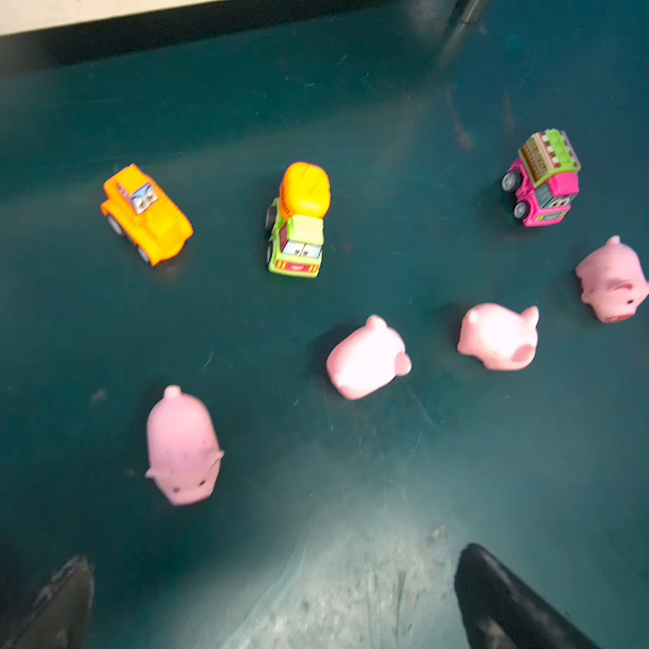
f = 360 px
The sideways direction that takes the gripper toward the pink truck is right.
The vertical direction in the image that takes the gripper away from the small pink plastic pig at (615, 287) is down.
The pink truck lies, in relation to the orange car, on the right side of it in the image.
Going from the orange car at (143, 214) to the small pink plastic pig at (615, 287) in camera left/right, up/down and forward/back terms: 28.3cm to the right, 2.5cm down and 4.7cm forward.
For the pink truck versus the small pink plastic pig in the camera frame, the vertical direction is up.
